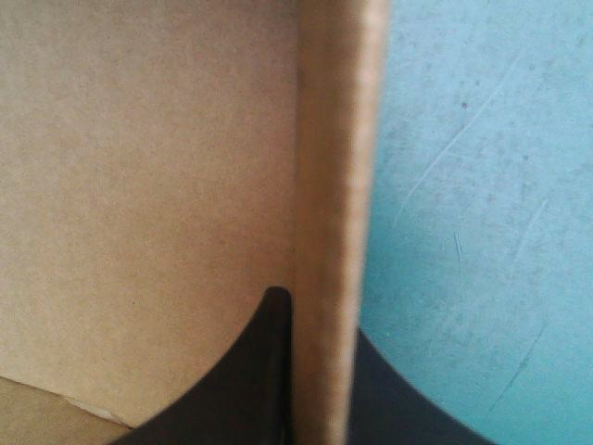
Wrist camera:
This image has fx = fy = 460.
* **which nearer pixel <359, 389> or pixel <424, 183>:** pixel <359, 389>
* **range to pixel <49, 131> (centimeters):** 17.1
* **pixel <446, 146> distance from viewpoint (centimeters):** 18.0
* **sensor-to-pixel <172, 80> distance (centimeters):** 16.3
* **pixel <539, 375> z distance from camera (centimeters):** 18.2
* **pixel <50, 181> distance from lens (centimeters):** 17.5
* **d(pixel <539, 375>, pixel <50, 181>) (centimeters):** 20.4
